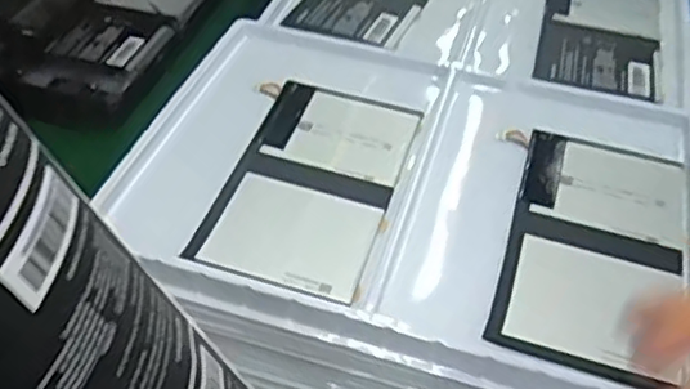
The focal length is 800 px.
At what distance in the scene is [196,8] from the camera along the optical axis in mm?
709

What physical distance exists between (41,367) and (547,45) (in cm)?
51.8

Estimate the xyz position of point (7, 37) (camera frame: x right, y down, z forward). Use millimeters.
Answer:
(-280, -130, 652)

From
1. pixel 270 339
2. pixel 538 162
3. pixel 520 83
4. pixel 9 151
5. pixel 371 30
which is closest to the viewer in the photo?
pixel 9 151

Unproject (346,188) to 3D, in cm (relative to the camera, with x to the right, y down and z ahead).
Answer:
(0.1, -0.3, 45.5)

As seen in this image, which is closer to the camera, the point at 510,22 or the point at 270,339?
the point at 270,339

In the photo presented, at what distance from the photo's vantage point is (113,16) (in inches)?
26.90

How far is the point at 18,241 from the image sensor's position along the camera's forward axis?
19.3cm

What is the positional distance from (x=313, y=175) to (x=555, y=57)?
252mm

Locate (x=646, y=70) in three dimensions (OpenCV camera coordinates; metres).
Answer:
(0.224, -0.092, 0.605)

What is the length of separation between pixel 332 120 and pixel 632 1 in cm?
32.1

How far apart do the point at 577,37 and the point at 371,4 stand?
163 mm

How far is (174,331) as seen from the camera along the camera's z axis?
0.814ft

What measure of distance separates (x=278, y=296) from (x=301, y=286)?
0.064 feet

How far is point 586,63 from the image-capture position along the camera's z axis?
0.60 meters

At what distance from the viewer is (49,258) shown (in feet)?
0.66

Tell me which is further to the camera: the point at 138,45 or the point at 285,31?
the point at 138,45

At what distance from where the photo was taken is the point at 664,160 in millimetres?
497

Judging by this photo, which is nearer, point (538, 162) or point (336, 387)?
point (336, 387)

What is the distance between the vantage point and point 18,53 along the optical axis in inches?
25.09

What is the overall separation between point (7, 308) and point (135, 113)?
17.10 inches

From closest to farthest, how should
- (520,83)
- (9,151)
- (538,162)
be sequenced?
(9,151) → (538,162) → (520,83)

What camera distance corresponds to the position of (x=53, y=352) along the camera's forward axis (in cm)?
19.5
